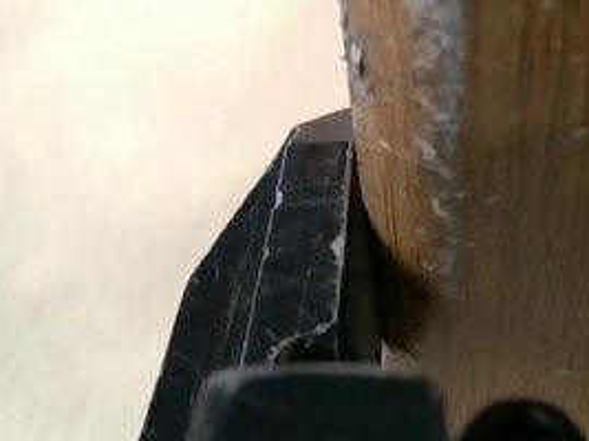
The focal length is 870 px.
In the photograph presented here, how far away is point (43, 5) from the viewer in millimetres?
215

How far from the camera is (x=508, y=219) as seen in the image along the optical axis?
2.59 inches

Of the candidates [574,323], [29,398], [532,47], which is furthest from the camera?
[29,398]

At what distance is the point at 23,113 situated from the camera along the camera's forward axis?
197 mm

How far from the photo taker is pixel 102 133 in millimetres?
184

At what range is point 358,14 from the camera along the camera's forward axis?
0.059 metres

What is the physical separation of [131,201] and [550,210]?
0.118 metres

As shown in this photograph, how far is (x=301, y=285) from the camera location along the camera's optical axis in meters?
0.068

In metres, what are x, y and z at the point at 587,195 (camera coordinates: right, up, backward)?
(0.022, 0.002, -0.063)

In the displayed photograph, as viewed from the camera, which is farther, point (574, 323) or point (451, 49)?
point (574, 323)

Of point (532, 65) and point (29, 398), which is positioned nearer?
point (532, 65)

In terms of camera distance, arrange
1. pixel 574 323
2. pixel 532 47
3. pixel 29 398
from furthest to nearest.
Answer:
pixel 29 398 > pixel 574 323 > pixel 532 47

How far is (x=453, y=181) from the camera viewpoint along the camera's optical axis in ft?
0.207

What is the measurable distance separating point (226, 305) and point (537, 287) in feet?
0.085

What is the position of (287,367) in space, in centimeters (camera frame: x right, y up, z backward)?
(0.0, -0.9, -5.7)

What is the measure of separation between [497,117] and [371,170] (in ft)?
0.044

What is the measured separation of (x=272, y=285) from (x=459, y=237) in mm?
15

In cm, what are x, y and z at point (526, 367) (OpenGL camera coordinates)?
(2.3, -1.4, -8.4)

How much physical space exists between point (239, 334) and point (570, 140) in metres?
0.028

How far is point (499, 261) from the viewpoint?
70 mm

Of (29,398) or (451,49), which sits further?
(29,398)

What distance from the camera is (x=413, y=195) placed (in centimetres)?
6.6

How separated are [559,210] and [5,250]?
0.136m
